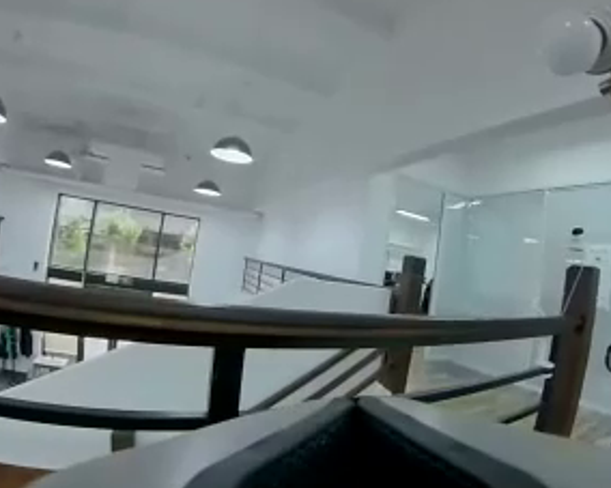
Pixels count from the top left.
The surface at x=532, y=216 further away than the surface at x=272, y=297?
Yes
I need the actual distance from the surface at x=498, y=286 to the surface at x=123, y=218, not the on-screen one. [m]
7.01 m
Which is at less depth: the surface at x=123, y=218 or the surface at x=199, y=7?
Closer: the surface at x=199, y=7
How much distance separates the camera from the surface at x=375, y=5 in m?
The camera is 2.70 m from the surface at x=375, y=5.
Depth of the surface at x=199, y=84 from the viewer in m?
Somewhere near 4.44 m.
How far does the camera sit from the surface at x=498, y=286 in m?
The camera is 3.65 m from the surface at x=498, y=286.
